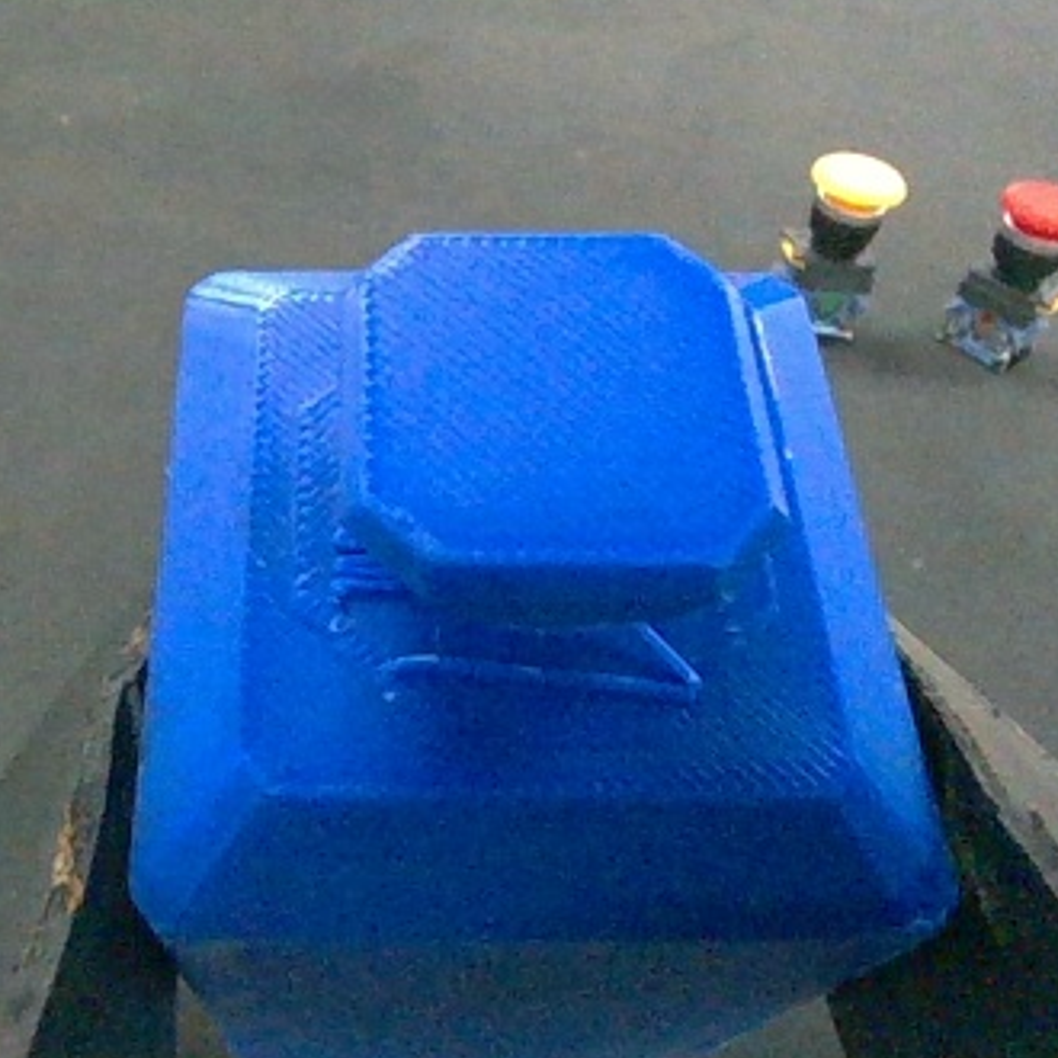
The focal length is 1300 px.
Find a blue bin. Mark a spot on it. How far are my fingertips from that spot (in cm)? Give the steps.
Where the fingertips would meet: at (467, 637), depth ≈ 10.0 cm
Blue bin: at (533, 767), depth ≈ 6.7 cm
Forward = object depth - fingertip depth = 6.7 - 10.0 = -3.3 cm
Right of the fingertips ≈ 0.0 cm
Down from the fingertips ≈ -0.1 cm
Total distance = √(forward² + right² + down²) = √((-3.3)² + 0.0² + (-0.1)²) = 3.3 cm
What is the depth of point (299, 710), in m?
0.07
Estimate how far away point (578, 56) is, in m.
0.84
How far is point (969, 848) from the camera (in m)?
0.07
